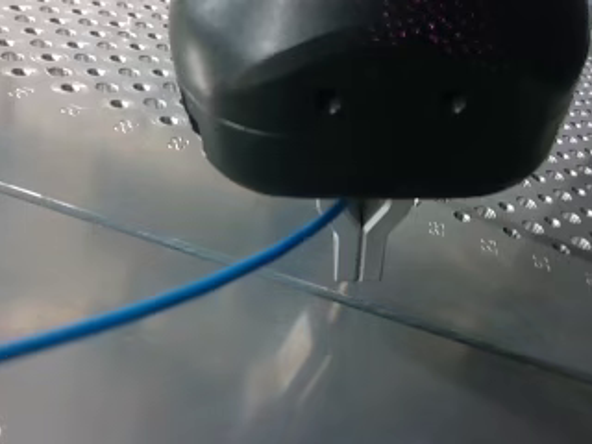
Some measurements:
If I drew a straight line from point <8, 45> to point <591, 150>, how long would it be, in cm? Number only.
29.8
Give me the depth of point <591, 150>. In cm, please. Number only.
31.5
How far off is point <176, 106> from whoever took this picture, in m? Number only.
0.233
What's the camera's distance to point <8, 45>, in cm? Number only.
24.3
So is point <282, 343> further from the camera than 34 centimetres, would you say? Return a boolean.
False
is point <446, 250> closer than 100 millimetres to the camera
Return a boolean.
False
